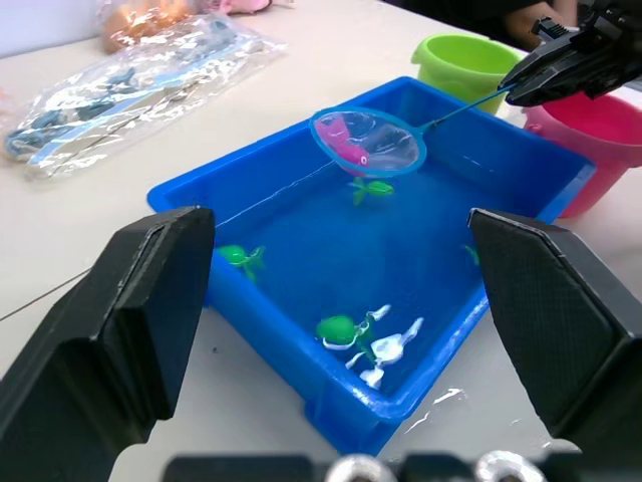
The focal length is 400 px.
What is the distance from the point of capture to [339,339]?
249mm

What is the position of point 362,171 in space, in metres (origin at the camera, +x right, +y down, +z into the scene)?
(0.033, -0.050, 0.295)

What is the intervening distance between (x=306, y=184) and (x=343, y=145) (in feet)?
0.185

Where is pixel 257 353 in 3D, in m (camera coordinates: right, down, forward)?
(-0.039, 0.073, 0.250)

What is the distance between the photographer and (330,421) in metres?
0.214

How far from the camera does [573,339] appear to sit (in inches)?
2.44

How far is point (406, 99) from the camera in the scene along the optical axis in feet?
1.301

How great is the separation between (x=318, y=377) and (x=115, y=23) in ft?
1.893

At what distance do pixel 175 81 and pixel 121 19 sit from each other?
18.1cm

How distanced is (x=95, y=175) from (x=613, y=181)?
0.481m

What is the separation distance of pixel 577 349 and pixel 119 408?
2.88 inches

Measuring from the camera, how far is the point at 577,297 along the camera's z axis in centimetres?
6.1

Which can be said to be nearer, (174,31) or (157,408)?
(157,408)

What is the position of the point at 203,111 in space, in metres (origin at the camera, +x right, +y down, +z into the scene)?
(-0.137, -0.150, 0.468)

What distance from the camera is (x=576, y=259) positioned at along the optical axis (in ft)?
0.215

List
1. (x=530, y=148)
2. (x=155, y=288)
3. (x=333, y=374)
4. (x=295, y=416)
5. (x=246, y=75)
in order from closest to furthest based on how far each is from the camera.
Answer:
1. (x=155, y=288)
2. (x=333, y=374)
3. (x=295, y=416)
4. (x=530, y=148)
5. (x=246, y=75)

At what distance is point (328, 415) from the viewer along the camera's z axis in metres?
0.211

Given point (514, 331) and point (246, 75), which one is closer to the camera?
point (514, 331)

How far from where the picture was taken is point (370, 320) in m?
0.263

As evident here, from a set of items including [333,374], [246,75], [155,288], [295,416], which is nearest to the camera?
[155,288]

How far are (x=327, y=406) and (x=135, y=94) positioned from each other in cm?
39.7

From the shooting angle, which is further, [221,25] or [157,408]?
[221,25]

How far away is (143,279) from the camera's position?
61mm
